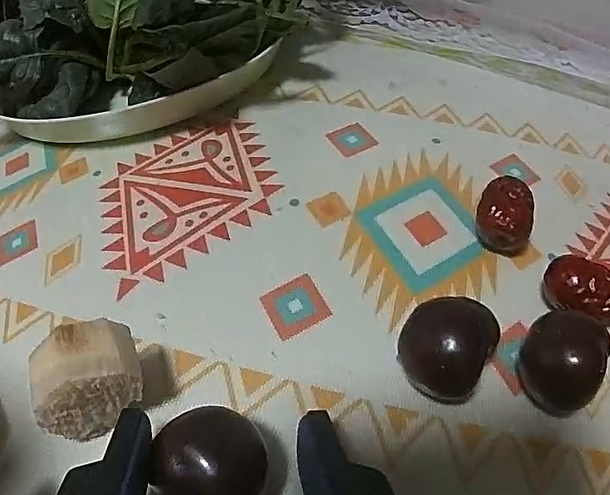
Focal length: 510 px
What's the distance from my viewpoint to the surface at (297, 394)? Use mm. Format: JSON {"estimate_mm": 136}
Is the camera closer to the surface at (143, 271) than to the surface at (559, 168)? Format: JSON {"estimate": true}
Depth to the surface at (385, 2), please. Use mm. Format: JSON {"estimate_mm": 272}
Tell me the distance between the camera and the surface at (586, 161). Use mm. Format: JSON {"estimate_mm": 208}
